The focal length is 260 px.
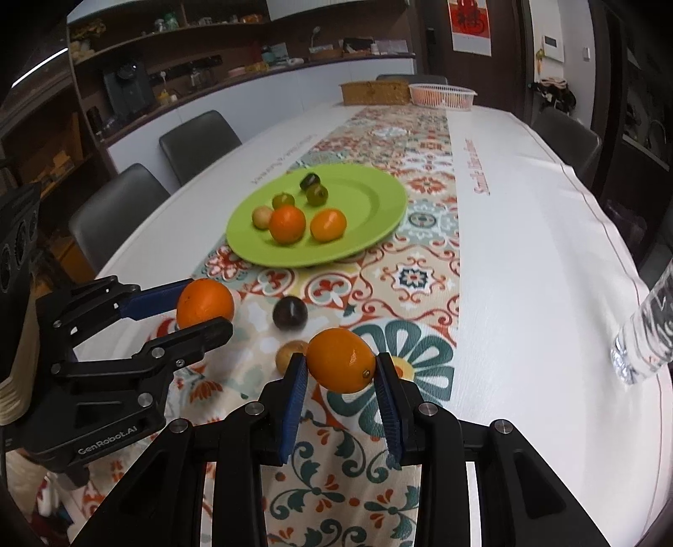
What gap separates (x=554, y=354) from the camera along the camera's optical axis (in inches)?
6.02

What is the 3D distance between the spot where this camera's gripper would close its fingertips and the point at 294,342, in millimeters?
59

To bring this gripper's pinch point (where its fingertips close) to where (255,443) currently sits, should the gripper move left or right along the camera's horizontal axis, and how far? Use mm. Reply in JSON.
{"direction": "left", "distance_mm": 26}

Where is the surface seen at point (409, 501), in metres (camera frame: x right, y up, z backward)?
(0.041, -0.128, -0.113)

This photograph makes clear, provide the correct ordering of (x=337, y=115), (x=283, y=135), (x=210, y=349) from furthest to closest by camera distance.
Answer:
(x=337, y=115) > (x=283, y=135) > (x=210, y=349)

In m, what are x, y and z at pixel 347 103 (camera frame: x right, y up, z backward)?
(0.026, 0.745, -0.844)

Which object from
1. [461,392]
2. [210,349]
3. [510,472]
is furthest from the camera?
[461,392]

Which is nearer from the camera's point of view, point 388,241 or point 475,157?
point 388,241

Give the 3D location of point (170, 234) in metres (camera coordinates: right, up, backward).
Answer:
(-0.289, 0.095, -0.367)

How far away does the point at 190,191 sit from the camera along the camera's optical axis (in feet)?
1.591

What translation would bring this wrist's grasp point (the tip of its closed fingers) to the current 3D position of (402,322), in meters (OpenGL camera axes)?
(0.047, 0.011, -0.069)

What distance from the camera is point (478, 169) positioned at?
1.173ft

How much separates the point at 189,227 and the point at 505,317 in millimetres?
444

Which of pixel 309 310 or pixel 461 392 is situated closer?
pixel 461 392

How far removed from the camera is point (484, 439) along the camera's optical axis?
0.206 feet

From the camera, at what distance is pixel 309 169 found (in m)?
0.368

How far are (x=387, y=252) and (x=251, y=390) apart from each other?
0.580ft

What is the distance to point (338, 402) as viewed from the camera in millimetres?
164

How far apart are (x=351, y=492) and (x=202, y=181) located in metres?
0.635

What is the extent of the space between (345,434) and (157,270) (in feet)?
1.084

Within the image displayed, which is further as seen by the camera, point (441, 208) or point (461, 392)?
point (441, 208)

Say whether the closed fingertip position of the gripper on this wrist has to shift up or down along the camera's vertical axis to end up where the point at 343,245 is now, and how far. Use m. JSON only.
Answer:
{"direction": "up", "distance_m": 0.077}

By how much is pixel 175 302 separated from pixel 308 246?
0.494ft

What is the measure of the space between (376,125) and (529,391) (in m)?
0.672

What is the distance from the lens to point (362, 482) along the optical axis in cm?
12.6

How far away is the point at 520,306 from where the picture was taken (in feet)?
0.616

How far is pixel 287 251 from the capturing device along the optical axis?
0.252 meters
